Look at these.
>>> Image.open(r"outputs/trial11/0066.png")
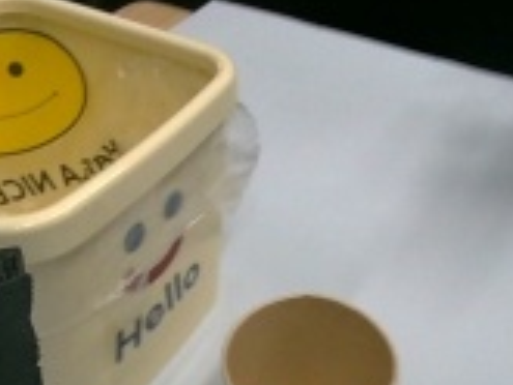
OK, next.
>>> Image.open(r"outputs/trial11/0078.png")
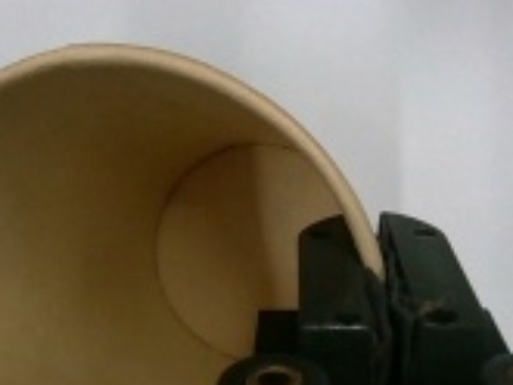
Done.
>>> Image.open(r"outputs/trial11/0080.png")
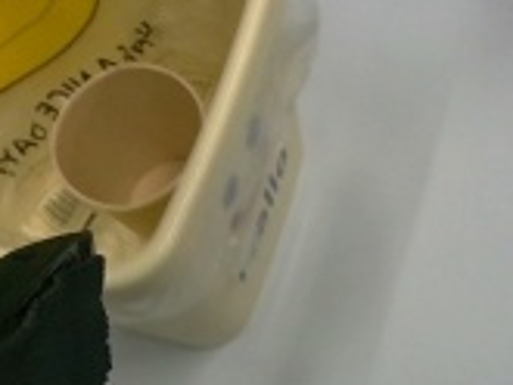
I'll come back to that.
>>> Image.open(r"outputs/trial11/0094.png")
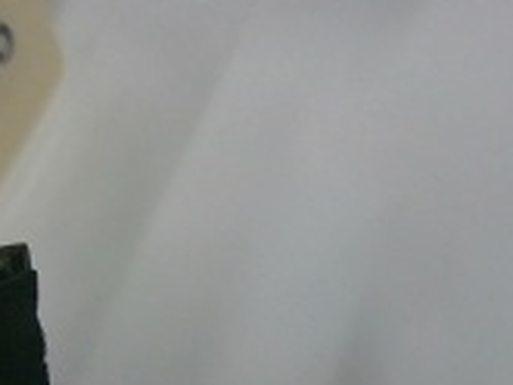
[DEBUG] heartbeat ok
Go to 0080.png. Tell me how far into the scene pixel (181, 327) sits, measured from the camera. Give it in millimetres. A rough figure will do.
311
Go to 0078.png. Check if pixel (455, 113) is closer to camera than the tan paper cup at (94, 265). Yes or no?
no
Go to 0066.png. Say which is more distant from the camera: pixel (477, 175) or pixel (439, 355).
pixel (477, 175)
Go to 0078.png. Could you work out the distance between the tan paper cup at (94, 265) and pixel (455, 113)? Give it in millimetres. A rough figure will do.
261
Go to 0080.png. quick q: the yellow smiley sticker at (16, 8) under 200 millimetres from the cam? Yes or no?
no
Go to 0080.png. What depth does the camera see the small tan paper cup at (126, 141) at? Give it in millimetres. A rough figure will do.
359
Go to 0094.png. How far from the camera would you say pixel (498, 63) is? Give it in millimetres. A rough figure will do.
320
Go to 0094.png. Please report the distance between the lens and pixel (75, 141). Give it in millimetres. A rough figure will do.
307
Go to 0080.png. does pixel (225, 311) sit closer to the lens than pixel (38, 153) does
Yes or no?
yes
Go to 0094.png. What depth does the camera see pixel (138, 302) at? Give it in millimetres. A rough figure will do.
260
